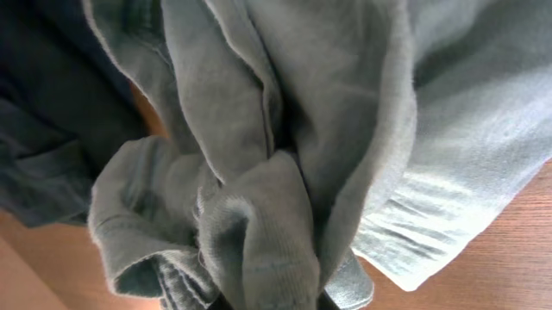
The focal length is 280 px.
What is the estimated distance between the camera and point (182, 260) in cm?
10.0

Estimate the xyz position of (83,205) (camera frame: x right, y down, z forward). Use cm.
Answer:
(-14.2, 3.7, 20.4)

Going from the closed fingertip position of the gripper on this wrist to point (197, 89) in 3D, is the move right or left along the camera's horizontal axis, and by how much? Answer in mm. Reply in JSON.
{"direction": "left", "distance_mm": 29}

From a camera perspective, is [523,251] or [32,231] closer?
[523,251]

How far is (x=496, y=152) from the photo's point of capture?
144 millimetres

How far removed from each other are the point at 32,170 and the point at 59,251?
0.37 m

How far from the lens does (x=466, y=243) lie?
179 mm

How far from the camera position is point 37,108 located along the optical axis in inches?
7.62

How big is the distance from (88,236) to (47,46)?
1.005 ft

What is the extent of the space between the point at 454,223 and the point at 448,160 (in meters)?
0.05

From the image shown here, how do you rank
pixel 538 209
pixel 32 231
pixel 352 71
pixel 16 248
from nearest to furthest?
pixel 352 71, pixel 538 209, pixel 32 231, pixel 16 248

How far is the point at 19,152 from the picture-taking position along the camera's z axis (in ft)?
0.63

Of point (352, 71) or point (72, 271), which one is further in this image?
point (72, 271)

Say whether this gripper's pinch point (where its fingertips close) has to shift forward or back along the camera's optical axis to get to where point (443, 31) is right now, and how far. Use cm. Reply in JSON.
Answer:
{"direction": "forward", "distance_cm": 2.4}

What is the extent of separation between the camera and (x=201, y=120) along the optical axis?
105 mm

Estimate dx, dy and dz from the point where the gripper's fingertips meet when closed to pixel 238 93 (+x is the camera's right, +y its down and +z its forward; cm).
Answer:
(-1.3, -5.7, 1.0)

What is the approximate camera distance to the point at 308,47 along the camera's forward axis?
9.7 centimetres

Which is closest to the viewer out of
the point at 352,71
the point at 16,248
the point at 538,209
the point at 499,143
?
the point at 352,71

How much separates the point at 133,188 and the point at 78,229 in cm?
36.7

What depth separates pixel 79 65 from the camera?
0.20 meters

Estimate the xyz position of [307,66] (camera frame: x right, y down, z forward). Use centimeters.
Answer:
(1.1, -3.1, 9.8)

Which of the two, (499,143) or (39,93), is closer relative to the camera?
(499,143)

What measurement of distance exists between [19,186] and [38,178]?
0.98 inches

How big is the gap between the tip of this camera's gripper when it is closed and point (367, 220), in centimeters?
11.9

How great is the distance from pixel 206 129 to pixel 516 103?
5.54 inches

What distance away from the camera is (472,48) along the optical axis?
4.78 inches

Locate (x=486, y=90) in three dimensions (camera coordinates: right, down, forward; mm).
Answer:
(96, -30, 127)
